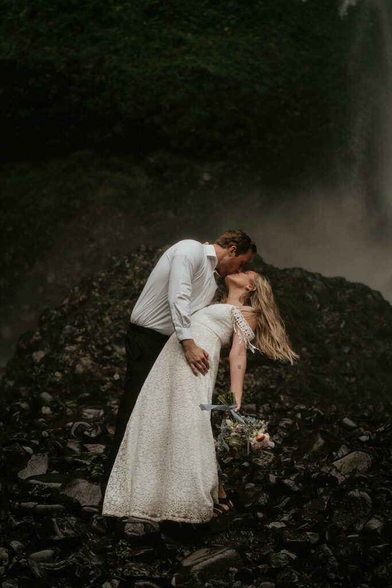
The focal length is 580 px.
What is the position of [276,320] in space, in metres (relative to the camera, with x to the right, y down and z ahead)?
(0.67, 0.22, 4.84)

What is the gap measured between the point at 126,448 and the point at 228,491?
1329 millimetres

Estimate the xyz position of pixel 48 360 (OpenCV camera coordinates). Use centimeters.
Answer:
(-219, 98, 866)

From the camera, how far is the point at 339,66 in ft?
50.2

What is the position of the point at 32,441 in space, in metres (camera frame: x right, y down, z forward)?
(-1.82, 1.64, 6.49)

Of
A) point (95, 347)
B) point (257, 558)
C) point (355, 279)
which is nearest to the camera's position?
point (257, 558)

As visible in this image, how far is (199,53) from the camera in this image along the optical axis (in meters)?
14.8

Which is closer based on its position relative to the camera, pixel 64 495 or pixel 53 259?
pixel 64 495

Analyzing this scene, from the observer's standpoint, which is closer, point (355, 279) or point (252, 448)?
point (252, 448)

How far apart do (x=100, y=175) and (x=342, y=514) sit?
1163cm

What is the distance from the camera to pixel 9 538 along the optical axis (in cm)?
446

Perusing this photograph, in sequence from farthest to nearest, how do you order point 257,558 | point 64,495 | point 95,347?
1. point 95,347
2. point 64,495
3. point 257,558

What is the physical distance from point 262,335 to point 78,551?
213 cm

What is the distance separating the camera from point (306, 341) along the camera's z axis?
8852 mm

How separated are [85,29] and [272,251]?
24.3 feet

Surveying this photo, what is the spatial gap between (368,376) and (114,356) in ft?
12.9

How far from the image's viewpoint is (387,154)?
1508 centimetres

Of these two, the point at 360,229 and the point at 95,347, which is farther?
the point at 360,229

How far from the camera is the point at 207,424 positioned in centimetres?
430

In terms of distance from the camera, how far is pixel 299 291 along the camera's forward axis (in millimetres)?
9305

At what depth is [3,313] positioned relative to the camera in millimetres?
13773

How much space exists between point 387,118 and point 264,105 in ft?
11.1

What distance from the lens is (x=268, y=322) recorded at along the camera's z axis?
15.7ft
